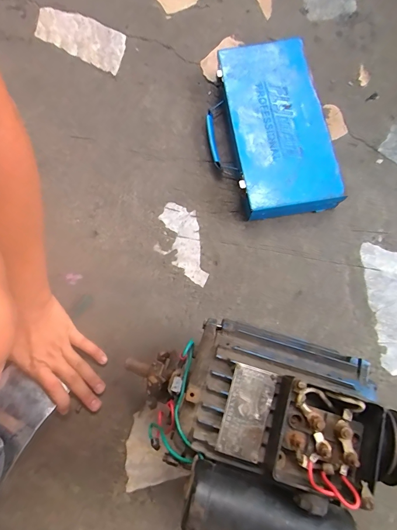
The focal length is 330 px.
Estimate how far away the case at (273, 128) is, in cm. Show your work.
Opposite edges: (250, 45), (297, 214)
Real size: about 29.3 cm
Size in the image = sqrt((297 - 250)^2 + (214 - 45)^2) = 175 px
Depth = focal length * real size / size in the image = 330 * 29.3 / 175 = 55.3 cm
